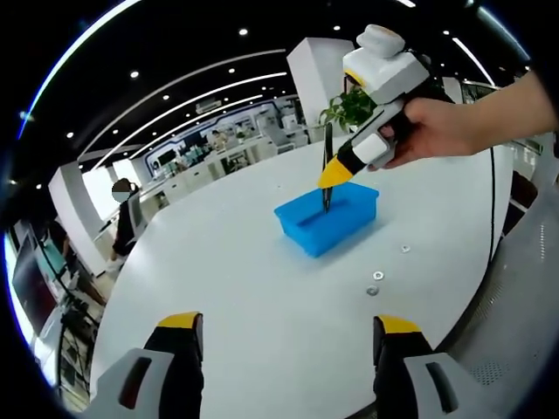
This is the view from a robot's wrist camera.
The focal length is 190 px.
How far do you reckon the spot at (287, 118) is from the spot at (305, 87)? I need it in m.
They're about 0.71 m apart.

depth of the spot at (287, 118)
I need it in m.
About 3.10 m.

The spot at (305, 87) and the spot at (216, 241): which is further from the camera?
Looks like the spot at (305, 87).

How far does the camera sit from the spot at (263, 142)? I need it in m.
Roughly 2.56 m from the viewpoint.

Can you tell if the spot at (131, 245) is more than 2.6 m away from the camera?
No.

If I'm looking through this camera, how far away is the spot at (348, 314)? I need it in m.
Maybe 0.20 m.

